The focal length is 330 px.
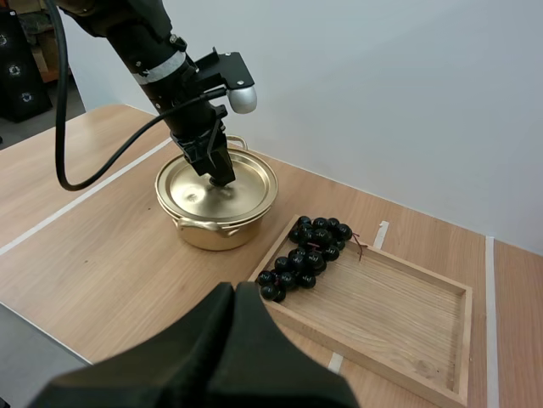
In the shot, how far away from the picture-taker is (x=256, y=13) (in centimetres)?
49.8

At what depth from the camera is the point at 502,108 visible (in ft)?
1.406

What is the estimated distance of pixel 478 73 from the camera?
418 mm

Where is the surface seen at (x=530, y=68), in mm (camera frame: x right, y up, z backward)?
(307, 165, -391)

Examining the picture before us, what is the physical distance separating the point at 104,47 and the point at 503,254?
839 millimetres

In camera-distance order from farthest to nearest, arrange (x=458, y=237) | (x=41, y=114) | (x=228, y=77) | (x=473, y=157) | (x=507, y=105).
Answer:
(x=41, y=114) → (x=458, y=237) → (x=473, y=157) → (x=507, y=105) → (x=228, y=77)

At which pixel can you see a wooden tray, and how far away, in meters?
[399,310], 0.415 meters

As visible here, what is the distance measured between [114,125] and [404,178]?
590 millimetres

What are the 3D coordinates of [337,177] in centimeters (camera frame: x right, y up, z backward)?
(11.7, 5.5, -61.5)

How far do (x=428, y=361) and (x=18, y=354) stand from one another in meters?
1.195

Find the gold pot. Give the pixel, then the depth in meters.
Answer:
(209, 228), 0.383 meters

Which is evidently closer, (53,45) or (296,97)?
(296,97)

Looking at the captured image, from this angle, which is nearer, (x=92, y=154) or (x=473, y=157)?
(x=473, y=157)

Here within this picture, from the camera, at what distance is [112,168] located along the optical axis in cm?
58.9

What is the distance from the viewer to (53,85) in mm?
2234

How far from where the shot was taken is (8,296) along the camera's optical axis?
1.282 ft

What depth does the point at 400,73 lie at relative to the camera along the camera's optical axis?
1.508 ft

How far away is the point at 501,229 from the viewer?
528mm

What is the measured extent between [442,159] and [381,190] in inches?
4.58
